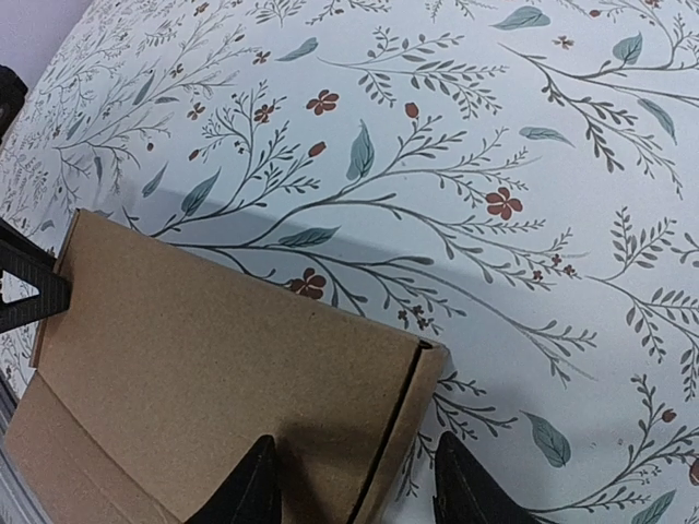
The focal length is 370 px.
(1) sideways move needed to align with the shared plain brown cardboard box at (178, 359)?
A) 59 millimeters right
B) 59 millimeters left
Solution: B
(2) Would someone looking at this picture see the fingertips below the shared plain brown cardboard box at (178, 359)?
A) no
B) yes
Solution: B
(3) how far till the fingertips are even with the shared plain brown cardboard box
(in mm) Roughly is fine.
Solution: 26 millimeters
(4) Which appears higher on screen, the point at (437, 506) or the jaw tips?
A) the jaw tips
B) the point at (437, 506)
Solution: A
